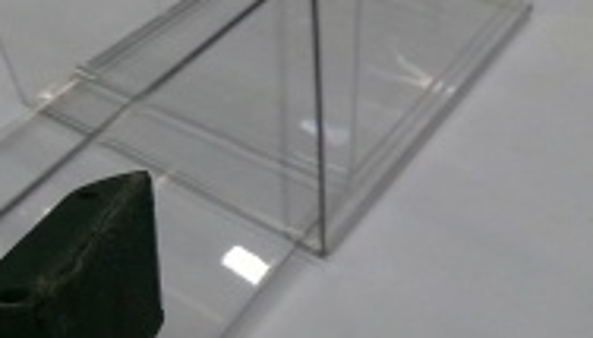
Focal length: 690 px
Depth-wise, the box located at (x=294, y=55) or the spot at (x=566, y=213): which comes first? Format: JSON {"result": "box located at (x=294, y=55)"}
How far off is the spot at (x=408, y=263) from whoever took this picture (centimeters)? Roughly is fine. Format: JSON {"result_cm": 23}
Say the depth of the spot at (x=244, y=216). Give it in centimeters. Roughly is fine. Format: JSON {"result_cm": 25}
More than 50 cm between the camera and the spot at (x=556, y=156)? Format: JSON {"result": false}
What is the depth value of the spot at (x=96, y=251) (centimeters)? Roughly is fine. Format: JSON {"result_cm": 8}
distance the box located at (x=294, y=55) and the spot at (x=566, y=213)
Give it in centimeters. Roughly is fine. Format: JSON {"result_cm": 12}
